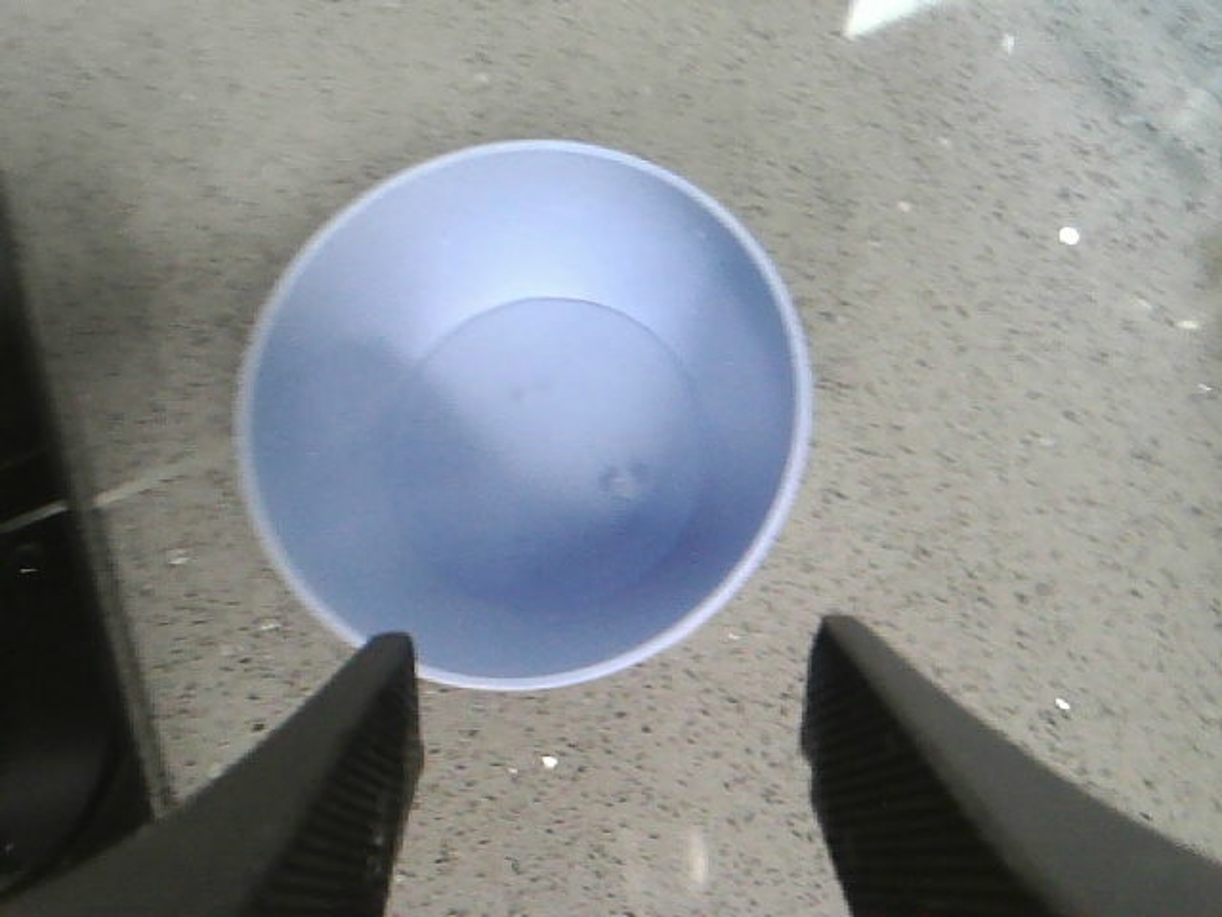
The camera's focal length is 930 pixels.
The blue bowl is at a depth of 31.9 centimetres.
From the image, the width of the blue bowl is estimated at 15.1 centimetres.
